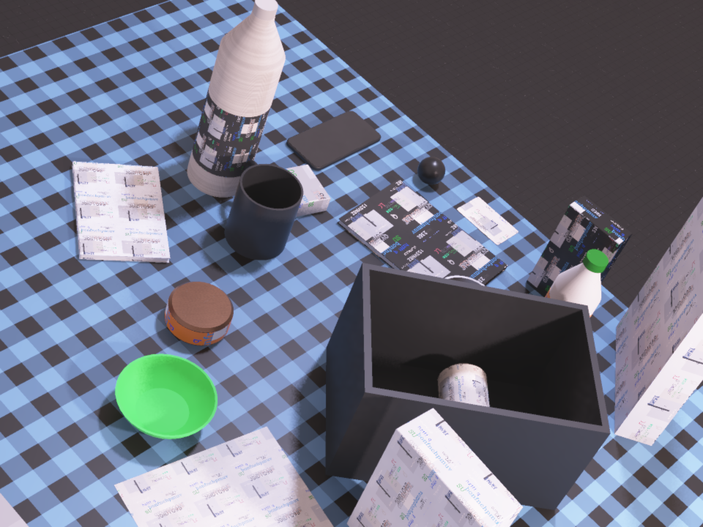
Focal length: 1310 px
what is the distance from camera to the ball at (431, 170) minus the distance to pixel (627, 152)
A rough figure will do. -1.8 meters
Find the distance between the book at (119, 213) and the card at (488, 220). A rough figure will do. 0.6 meters
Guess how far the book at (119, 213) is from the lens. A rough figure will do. 1.8 meters
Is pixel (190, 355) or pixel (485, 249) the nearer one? Pixel (190, 355)
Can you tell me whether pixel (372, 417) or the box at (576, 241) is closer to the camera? Pixel (372, 417)
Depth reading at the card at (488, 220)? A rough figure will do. 2.0 meters
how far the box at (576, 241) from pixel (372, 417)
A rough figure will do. 0.5 meters
